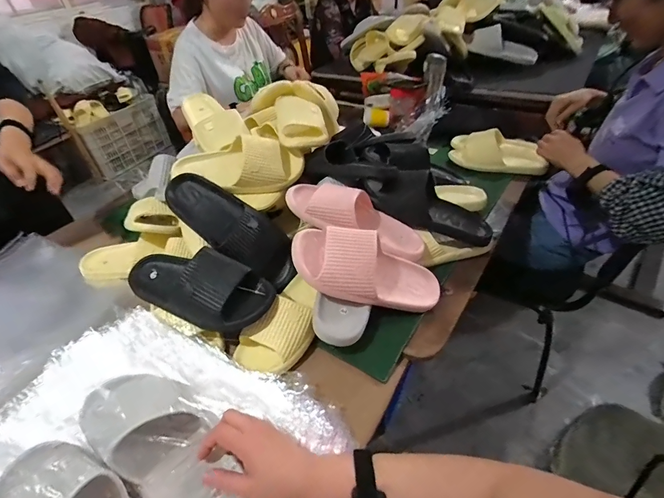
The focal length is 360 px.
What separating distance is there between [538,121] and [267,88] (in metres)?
0.881

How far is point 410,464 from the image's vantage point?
0.391 m

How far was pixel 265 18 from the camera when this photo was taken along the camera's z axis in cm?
220.4

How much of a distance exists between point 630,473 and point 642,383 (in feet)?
1.258

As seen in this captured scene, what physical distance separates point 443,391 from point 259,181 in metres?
0.990

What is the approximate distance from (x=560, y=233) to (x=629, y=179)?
29.1 centimetres

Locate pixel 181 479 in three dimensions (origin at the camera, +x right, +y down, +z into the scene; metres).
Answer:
(-0.171, 0.263, 0.405)

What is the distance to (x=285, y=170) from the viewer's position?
743mm

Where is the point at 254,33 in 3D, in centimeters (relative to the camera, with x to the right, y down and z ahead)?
(-32.8, -91.1, 150.4)

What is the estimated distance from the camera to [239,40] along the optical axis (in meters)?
1.444

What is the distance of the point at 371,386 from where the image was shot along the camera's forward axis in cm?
54.0

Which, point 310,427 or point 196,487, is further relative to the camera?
point 310,427

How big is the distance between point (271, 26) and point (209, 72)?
1198 millimetres

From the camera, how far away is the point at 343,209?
0.607 m

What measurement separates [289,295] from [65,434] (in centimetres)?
36.4

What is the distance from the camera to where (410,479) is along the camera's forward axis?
38.4 centimetres

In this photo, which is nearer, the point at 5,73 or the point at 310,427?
the point at 310,427

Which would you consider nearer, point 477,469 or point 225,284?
point 477,469

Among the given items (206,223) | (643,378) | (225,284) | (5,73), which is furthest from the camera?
(643,378)

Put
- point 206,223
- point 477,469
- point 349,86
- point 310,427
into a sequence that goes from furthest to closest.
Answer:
point 349,86 → point 206,223 → point 310,427 → point 477,469

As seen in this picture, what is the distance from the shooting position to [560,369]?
4.204 ft

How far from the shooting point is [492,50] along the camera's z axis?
55.28 inches

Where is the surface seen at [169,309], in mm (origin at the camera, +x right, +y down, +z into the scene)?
(-269, 100, 588)
